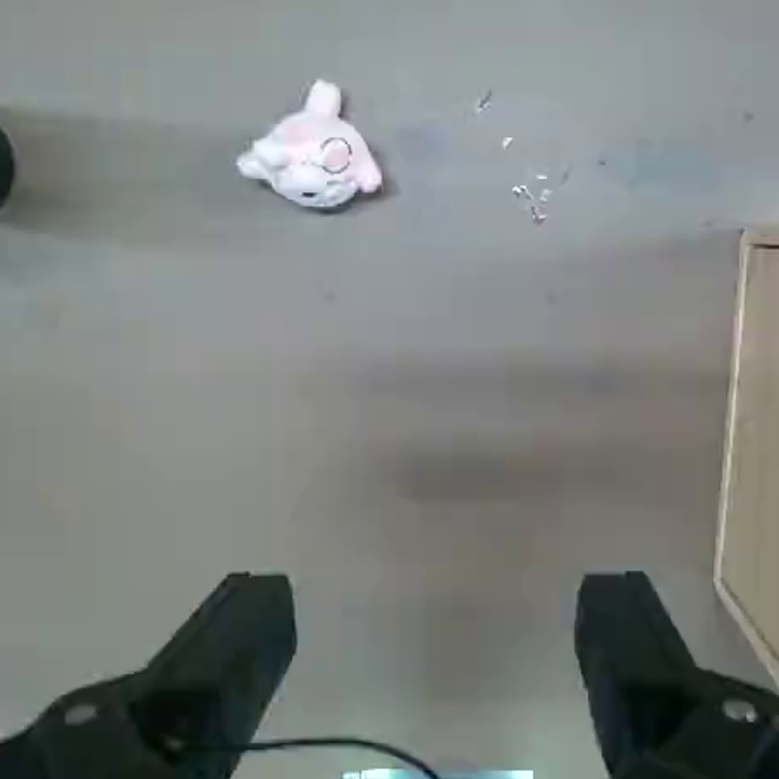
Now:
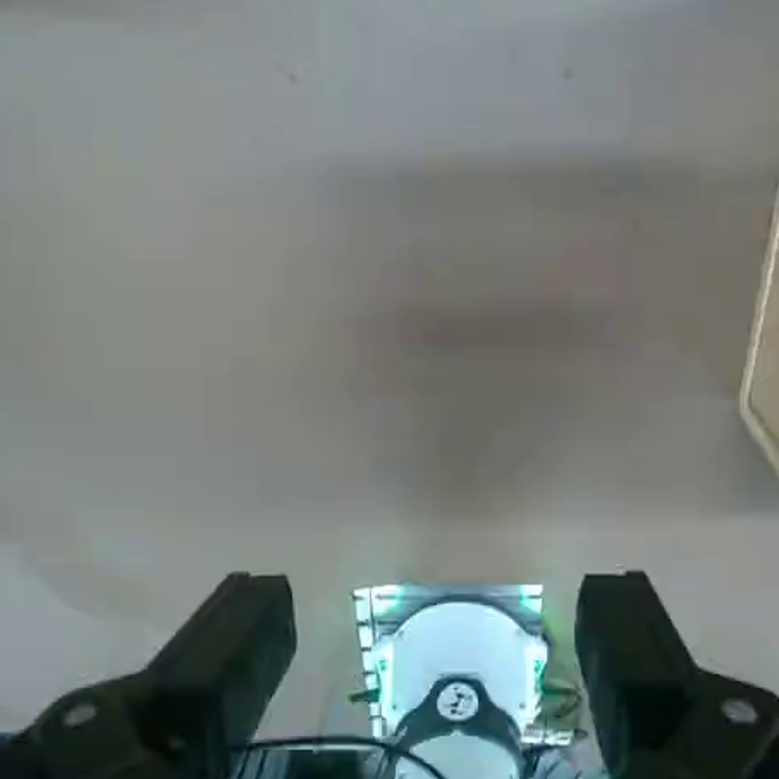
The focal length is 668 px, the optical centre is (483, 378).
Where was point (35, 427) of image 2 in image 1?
[53, 590]
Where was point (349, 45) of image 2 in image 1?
[376, 271]
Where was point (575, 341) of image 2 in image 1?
[560, 518]
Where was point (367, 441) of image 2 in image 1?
[366, 611]
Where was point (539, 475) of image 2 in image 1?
[528, 649]
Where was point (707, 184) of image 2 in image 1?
[669, 384]
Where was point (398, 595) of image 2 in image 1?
out of view
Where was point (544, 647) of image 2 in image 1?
out of view
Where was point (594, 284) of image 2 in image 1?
[575, 467]
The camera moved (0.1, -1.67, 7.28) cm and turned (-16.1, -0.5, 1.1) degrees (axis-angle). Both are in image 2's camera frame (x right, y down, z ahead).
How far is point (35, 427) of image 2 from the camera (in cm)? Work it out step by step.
In image 1: (53, 590)
Lens distortion: small
Corrected for the turn = (53, 590) rotated by (16.1, 0.5, -1.1) degrees = (84, 403)
Parallax in x = 84 - 35 = 49 px
Pixels from centre = 84 - 483 = -399 px
Depth = (focal length * move right - pixels from centre * move ahead) / parallax = (668 * 0.1 - (-399) * 7.28) / 49 = (66.8 - (-2904.72)) / 49 = 2971.52 / 49 = 60.6 cm
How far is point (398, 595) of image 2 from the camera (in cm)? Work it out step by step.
In image 1: out of view, so can't triangulate
Depth by eye ≈ 70.3 cm
